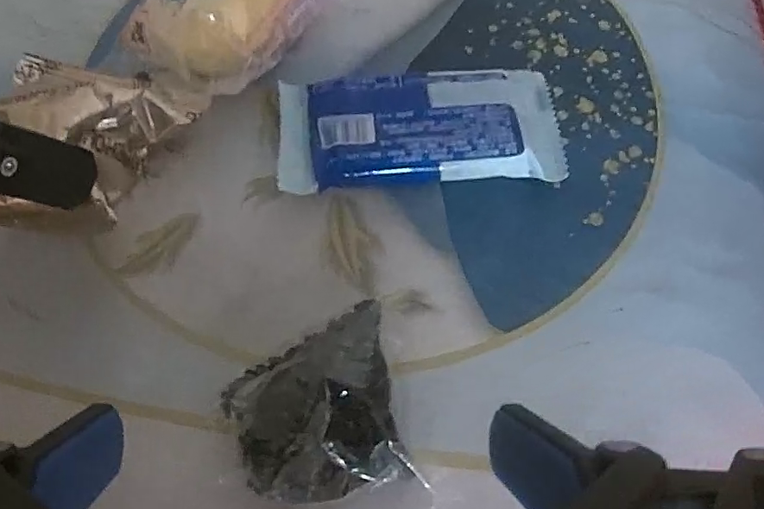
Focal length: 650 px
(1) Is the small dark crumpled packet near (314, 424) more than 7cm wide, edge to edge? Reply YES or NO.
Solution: NO
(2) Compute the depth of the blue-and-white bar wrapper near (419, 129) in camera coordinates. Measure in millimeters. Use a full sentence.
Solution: In this image, the depth of the blue-and-white bar wrapper near (419, 129) is roughly 215mm.
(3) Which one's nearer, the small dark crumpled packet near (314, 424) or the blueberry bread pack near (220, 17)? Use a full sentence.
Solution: Looking at the small dark crumpled packet near (314, 424) and the blueberry bread pack near (220, 17), what sits nearer the lens is the small dark crumpled packet.
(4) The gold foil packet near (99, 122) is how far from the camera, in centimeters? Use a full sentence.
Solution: The camera is separated from the gold foil packet near (99, 122) by 20.7cm.
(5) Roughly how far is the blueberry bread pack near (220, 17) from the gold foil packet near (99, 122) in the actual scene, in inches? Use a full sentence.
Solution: The Euclidean distance from the blueberry bread pack near (220, 17) to the gold foil packet near (99, 122) measures 2.3in.
